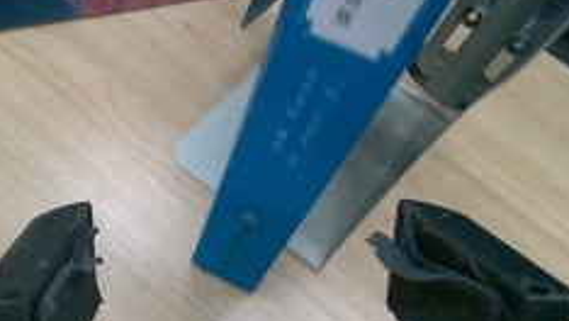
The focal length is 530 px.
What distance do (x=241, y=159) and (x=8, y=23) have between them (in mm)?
158

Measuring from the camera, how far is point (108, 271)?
0.192 m

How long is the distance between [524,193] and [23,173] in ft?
0.813

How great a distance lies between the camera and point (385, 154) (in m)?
0.276

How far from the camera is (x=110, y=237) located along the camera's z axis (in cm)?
20.0

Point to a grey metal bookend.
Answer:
(365,169)

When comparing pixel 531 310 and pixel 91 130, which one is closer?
pixel 531 310

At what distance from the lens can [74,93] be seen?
9.19 inches

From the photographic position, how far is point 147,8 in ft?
0.922

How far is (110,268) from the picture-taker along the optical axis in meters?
0.193

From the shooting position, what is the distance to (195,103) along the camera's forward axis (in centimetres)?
25.5

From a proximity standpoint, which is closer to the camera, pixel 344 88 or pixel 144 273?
pixel 344 88

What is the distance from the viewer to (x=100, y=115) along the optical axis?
0.232 metres

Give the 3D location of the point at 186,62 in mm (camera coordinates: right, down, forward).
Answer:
(-51, -50, 269)

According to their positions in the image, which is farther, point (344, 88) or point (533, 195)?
point (533, 195)

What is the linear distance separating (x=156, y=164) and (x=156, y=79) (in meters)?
0.050

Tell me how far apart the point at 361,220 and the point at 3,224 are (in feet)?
0.494

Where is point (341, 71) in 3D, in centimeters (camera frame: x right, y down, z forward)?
(1.2, -2.0, 12.8)
